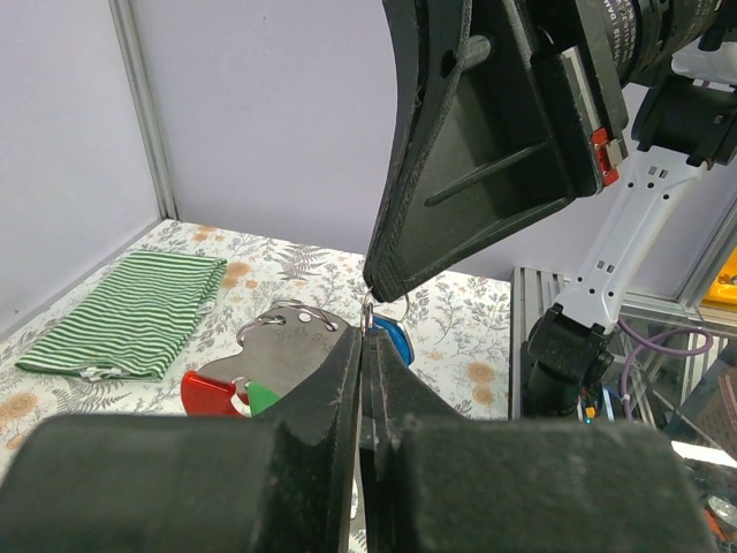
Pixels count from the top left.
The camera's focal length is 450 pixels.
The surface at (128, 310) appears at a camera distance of 67.4 cm.
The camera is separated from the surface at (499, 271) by 87.0 cm.
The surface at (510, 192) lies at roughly 16.7 cm from the camera.
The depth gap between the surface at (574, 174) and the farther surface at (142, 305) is 52.5 cm.
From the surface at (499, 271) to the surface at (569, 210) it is 17.2 cm.
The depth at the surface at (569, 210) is 77.1 cm.
